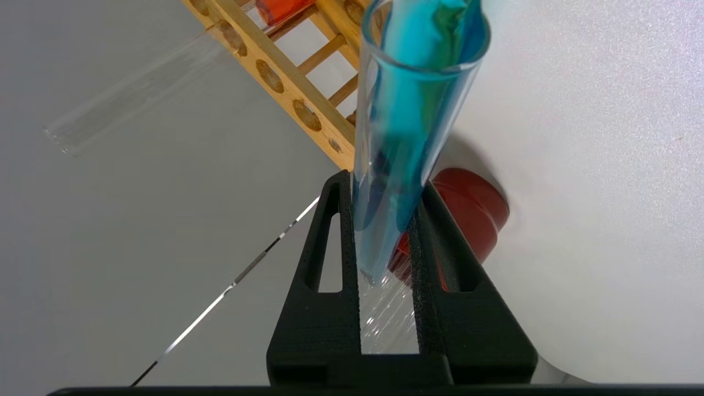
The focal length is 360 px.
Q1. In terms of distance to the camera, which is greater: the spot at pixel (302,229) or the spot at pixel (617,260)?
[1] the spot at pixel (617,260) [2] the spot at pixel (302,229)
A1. 2

